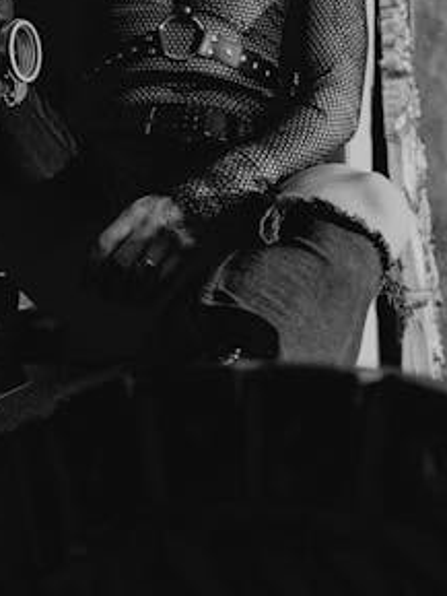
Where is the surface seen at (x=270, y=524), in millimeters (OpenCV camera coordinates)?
(20, 99, 471)

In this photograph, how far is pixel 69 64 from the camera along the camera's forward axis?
4.38ft

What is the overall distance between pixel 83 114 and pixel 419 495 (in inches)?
32.6

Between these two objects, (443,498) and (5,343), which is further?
(5,343)

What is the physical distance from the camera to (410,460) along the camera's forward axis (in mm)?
445

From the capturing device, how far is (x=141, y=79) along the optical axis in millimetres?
1125

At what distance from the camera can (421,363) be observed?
2401 millimetres

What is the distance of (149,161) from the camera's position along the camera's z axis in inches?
43.0

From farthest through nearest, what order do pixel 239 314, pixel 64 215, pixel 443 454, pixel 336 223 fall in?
pixel 64 215 → pixel 336 223 → pixel 239 314 → pixel 443 454

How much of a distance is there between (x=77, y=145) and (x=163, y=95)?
0.11 metres

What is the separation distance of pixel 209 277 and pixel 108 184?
1.20ft

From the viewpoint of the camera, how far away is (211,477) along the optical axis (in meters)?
0.47

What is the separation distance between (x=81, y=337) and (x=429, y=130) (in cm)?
357

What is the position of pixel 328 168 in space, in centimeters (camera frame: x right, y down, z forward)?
(10, -12, 96)

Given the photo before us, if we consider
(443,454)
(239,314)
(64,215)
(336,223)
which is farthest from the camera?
(64,215)

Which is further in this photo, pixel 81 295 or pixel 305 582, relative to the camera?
pixel 81 295

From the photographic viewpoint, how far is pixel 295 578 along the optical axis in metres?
0.47

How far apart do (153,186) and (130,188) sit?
0.09 feet

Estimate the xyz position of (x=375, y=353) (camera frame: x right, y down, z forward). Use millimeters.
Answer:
(318, 112, 2215)

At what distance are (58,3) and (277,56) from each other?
13.5 inches

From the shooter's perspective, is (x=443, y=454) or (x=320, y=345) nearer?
(x=443, y=454)

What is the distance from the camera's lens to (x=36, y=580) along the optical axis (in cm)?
49

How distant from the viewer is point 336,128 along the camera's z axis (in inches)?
43.1
